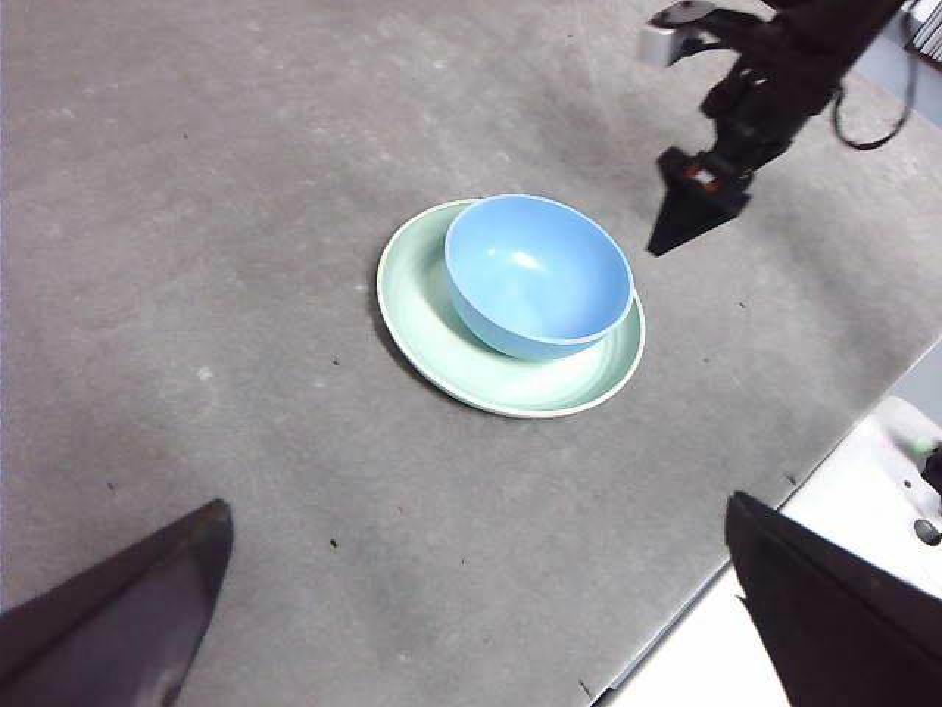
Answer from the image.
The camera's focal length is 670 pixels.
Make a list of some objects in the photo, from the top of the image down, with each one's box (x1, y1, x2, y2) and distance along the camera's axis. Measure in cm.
1. blue bowl: [445, 194, 633, 361], 51.9 cm
2. light green plate: [377, 200, 645, 418], 48.2 cm

